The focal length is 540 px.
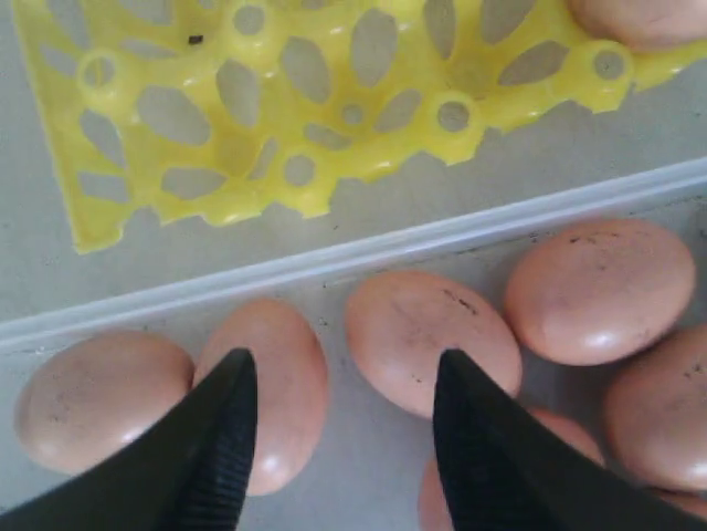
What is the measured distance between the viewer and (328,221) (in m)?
0.207

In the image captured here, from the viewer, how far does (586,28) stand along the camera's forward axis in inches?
6.90

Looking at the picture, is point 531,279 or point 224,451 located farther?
point 531,279

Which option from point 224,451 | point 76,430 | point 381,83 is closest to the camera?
point 224,451

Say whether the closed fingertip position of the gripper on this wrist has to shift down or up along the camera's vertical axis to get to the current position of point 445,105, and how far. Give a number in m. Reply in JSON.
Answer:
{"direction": "up", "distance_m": 0.074}

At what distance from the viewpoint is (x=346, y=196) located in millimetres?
208

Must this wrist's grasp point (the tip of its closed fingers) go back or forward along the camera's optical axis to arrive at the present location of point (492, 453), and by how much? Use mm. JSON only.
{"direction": "back", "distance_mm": 38}

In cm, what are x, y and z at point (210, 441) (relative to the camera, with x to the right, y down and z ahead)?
(-2.1, 3.0, 8.3)

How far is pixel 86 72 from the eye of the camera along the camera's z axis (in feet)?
0.558

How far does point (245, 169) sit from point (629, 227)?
4.99 inches

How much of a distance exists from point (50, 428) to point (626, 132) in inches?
8.57

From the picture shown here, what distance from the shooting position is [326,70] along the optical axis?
7.55 inches

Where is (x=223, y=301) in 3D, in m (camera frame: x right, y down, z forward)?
(-0.048, 0.022, 0.207)

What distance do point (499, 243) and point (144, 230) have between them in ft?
0.442

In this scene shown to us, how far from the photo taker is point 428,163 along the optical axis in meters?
0.210

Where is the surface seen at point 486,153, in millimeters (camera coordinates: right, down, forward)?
(52, -34, 209)

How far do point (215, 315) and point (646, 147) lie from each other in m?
0.173

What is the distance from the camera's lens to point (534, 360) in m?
0.195

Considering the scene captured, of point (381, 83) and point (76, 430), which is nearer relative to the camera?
point (76, 430)

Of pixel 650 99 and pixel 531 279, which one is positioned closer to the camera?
pixel 531 279

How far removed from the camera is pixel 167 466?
74 millimetres

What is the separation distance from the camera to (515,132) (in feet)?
0.684

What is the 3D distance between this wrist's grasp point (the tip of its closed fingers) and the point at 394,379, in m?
0.047

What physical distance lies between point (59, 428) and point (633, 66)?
0.200 metres

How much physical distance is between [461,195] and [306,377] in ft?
0.299

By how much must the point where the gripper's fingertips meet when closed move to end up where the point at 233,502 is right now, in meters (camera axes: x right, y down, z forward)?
(-0.021, 0.015, -0.021)

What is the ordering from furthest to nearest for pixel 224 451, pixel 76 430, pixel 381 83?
pixel 381 83 > pixel 76 430 > pixel 224 451
